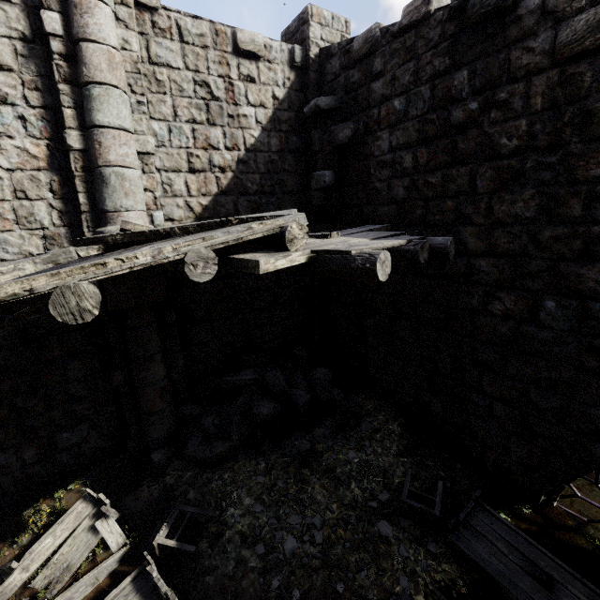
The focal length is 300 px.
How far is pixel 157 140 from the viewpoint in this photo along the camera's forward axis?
593cm

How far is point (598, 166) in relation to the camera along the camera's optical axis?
3578 millimetres

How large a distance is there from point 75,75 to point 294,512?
26.5 ft

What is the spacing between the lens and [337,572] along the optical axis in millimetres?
4227

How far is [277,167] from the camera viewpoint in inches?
291

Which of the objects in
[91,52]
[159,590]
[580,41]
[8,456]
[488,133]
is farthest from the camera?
[8,456]

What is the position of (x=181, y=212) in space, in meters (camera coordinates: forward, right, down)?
(6.39, -2.53, -1.87)

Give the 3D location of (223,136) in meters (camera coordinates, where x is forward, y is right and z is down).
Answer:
(6.60, -1.68, -3.60)

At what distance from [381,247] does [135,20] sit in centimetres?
605

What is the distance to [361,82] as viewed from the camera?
6.25 meters

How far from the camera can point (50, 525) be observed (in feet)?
16.4

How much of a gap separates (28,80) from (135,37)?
6.15 feet

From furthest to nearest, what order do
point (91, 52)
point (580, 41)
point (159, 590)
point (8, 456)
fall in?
1. point (8, 456)
2. point (91, 52)
3. point (159, 590)
4. point (580, 41)

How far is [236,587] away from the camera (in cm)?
414

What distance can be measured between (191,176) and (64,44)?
2.60 metres

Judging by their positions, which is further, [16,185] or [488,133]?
[16,185]

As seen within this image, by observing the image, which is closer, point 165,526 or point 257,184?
point 165,526

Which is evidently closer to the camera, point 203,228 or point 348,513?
point 203,228

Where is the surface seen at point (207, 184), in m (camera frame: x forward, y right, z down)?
(6.59, -2.03, -2.54)

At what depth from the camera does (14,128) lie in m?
4.82

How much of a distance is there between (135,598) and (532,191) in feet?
24.9

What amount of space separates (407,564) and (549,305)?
4092 millimetres

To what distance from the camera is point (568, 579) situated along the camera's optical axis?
3.92 m
